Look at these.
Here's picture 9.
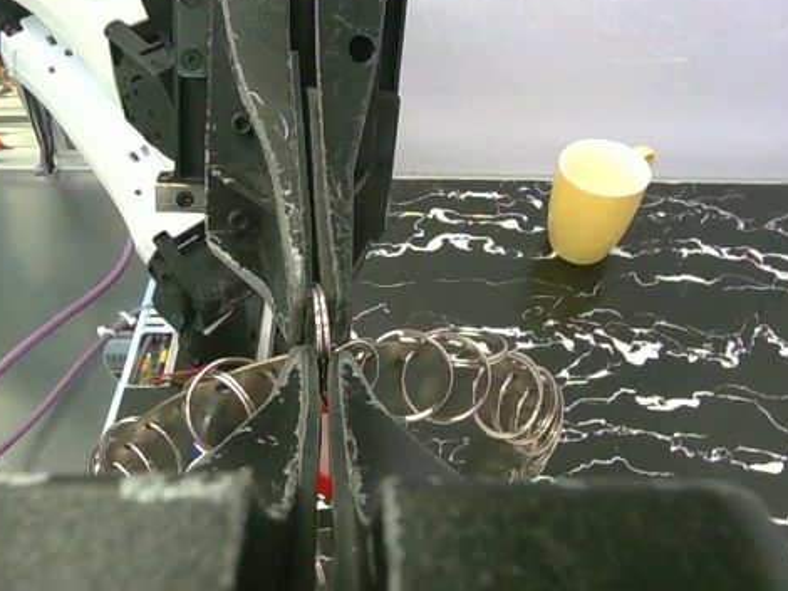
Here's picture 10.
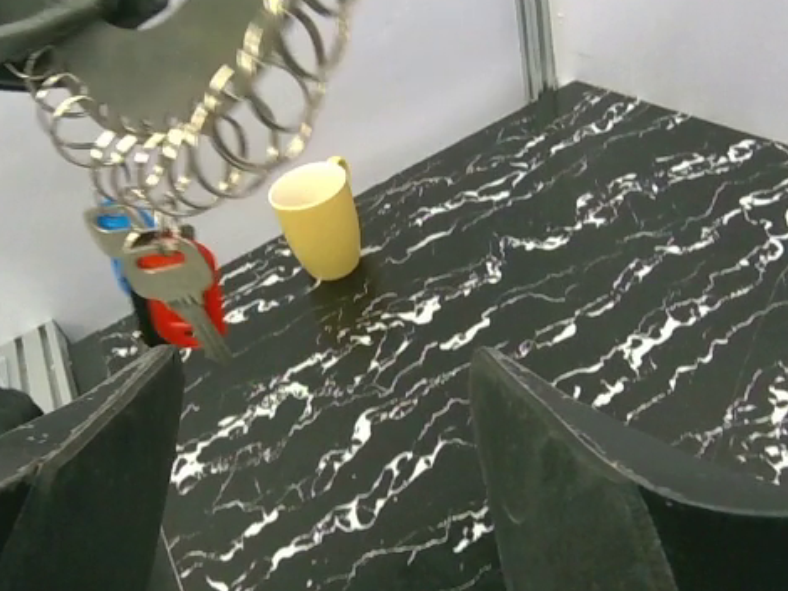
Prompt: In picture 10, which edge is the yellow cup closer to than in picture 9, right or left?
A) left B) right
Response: A) left

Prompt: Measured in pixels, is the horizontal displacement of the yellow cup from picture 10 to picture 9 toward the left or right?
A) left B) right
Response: B) right

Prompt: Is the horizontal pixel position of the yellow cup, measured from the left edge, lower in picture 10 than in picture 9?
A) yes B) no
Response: A) yes

